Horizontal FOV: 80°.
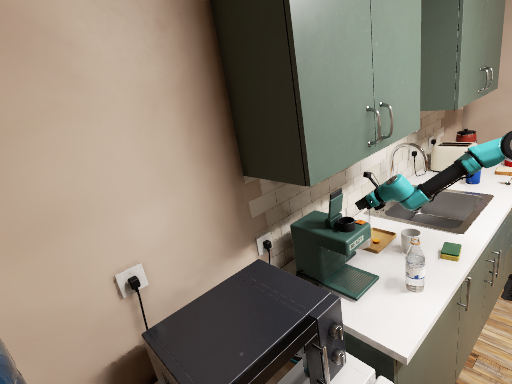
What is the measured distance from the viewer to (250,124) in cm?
105.0

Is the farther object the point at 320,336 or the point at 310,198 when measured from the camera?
the point at 310,198

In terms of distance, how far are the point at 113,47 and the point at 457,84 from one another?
1713 millimetres

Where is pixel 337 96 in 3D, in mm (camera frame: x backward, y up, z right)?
(-965, 301, 257)

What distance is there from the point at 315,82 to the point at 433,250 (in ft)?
3.140

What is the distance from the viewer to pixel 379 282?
3.983 feet

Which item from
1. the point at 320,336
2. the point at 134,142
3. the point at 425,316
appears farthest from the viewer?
the point at 425,316

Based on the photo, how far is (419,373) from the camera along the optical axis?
1.125 m

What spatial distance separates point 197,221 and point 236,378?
0.532m

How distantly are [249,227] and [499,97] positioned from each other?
8.466 ft

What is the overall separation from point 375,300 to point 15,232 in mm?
1134

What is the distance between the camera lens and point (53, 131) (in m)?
0.767

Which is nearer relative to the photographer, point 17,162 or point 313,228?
point 17,162

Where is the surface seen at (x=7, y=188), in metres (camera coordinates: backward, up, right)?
(-0.724, 0.008, -0.588)

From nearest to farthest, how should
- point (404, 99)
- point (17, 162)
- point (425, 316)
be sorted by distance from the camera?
point (17, 162)
point (425, 316)
point (404, 99)

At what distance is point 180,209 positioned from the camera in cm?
103.3

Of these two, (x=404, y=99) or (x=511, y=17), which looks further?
(x=511, y=17)

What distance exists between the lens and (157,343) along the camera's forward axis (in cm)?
82.4

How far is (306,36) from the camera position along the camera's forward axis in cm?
83.5

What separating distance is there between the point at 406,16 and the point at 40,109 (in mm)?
1273

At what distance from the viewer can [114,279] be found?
3.025 feet

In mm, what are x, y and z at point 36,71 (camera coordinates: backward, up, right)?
(-728, 286, -521)

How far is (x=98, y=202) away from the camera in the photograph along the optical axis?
861 millimetres
